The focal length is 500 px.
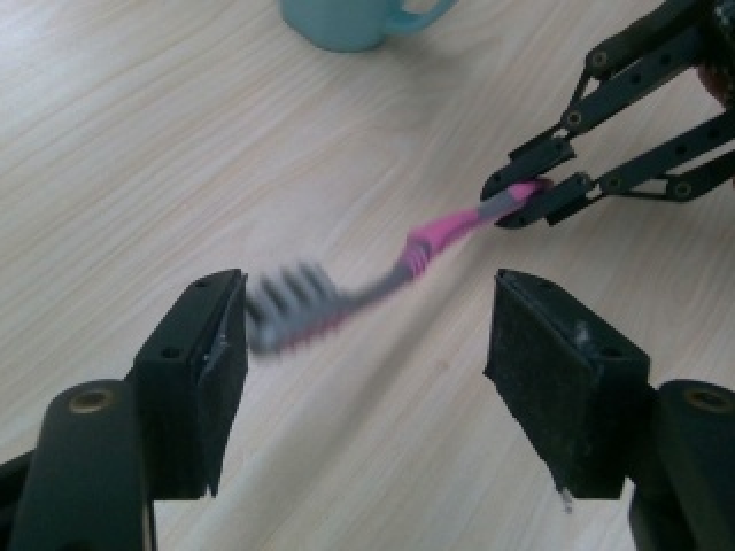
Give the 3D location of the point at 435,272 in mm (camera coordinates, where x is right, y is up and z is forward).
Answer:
(32, 2, 246)

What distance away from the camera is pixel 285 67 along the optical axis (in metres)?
0.278

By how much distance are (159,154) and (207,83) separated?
53 mm

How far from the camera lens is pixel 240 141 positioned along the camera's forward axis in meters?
0.251

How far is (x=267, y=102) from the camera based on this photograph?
0.265 metres

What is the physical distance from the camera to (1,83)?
0.765 feet

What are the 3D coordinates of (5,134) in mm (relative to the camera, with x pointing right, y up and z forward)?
(-174, 68, 223)

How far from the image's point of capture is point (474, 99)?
0.986ft

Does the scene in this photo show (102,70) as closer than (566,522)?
No

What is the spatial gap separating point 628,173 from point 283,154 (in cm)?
15.4

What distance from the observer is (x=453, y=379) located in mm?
225

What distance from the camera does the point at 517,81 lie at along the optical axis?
12.41 inches

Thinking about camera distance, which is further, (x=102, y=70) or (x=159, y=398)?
(x=102, y=70)

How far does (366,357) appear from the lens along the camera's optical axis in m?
0.220

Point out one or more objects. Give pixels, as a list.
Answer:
- toothbrush (375,285)

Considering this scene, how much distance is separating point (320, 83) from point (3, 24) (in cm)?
17.2

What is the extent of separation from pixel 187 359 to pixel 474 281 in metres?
0.195

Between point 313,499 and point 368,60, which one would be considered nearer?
point 313,499
